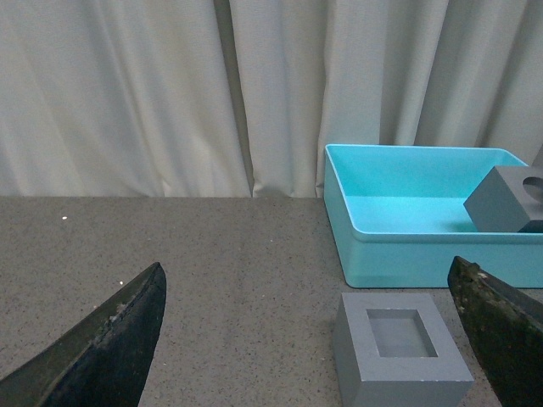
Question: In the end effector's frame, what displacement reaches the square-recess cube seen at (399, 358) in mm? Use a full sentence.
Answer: In the end effector's own frame, reaching the square-recess cube seen at (399, 358) takes a move of 95 millimetres to the right, 179 millimetres down and 99 millimetres forward.

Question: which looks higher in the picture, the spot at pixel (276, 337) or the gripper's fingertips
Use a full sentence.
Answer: In the picture, the gripper's fingertips appear higher than the spot at pixel (276, 337).

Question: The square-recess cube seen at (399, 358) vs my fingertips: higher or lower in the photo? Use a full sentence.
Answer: In the photo, the square-recess cube seen at (399, 358) appears lower than the fingertips.

